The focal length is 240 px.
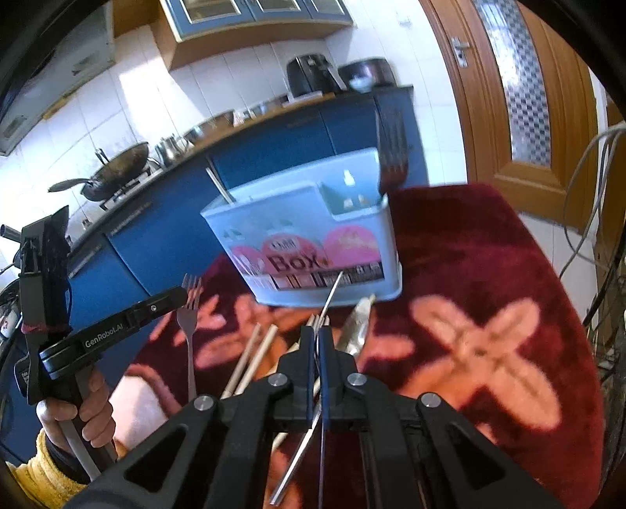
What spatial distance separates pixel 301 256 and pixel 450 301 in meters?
0.155

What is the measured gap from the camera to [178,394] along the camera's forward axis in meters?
0.221

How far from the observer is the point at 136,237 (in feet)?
1.776

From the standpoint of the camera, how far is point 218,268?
17.43 inches

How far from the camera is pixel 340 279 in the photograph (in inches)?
9.53

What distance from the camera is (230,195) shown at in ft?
0.922

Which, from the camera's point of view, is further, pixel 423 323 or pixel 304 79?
pixel 304 79

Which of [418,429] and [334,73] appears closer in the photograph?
[418,429]

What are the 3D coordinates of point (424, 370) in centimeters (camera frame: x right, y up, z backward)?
(8.8, -7.8, -16.5)

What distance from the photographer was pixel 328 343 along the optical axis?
10.6 cm

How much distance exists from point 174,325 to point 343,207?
0.302m

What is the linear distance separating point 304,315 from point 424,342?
0.436ft

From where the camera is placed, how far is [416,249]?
292 millimetres

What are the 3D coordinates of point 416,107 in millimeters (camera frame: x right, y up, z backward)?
(634, 1012, -1122)

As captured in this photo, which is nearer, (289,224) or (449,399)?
(449,399)

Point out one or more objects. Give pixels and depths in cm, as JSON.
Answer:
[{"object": "thin metal utensil", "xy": [330, 298], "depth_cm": 23.9}, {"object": "dark fork", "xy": [391, 156], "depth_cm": 14.4}, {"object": "utensil box", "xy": [313, 249], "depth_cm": 22.4}, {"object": "tabletop", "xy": [490, 253], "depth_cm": 23.5}]

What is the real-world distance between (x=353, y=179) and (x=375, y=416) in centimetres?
21.9

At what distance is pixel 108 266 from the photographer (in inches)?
19.77
